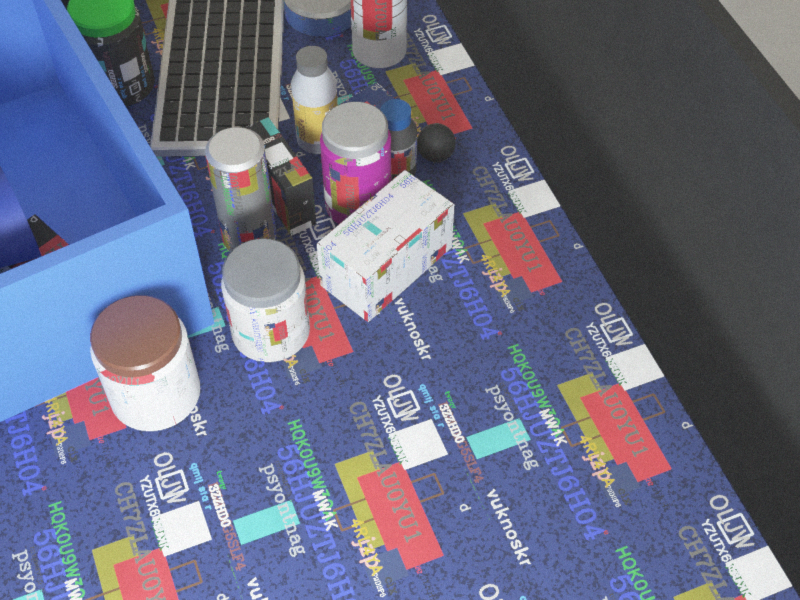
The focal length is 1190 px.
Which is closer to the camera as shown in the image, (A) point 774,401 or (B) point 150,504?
(B) point 150,504

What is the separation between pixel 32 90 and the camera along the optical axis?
127.7cm

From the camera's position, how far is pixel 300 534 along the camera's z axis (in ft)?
3.262

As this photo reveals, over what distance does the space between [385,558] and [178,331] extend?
0.833 feet

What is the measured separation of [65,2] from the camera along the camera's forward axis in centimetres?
129.8

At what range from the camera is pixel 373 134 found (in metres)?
1.089

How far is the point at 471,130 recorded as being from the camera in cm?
125.3

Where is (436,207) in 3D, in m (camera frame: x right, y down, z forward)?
(0.034, -0.086, 1.106)

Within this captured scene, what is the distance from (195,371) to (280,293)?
10.8 centimetres

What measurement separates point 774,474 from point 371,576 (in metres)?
0.476

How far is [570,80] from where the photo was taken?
1395mm

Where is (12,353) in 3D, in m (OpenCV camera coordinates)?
(-0.324, 0.045, 0.994)

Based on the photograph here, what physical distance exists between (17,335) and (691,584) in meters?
0.588

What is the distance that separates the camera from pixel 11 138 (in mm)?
1242

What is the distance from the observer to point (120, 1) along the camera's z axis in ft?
3.924

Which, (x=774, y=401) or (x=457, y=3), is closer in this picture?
(x=774, y=401)

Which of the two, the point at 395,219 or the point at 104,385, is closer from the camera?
the point at 104,385

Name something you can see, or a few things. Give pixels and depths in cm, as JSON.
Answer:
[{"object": "box", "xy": [287, 180], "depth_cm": 112.0}]
